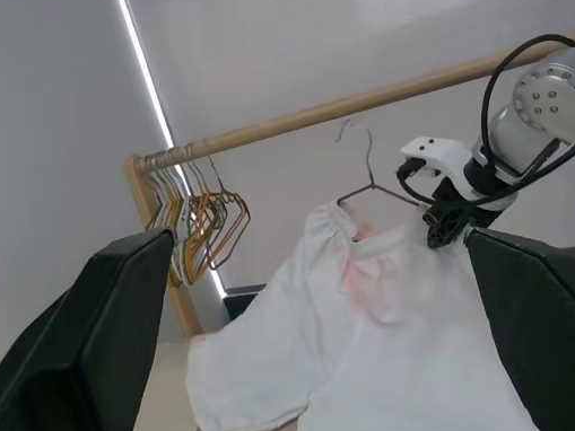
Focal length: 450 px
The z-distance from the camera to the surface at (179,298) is 0.755 m.
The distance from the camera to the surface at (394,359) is 0.518 m.
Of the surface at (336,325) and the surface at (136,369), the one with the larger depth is the surface at (336,325).
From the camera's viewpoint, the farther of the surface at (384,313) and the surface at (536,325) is the surface at (384,313).
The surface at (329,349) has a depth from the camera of 0.558 m.
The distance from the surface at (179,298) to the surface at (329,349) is 0.309 m.
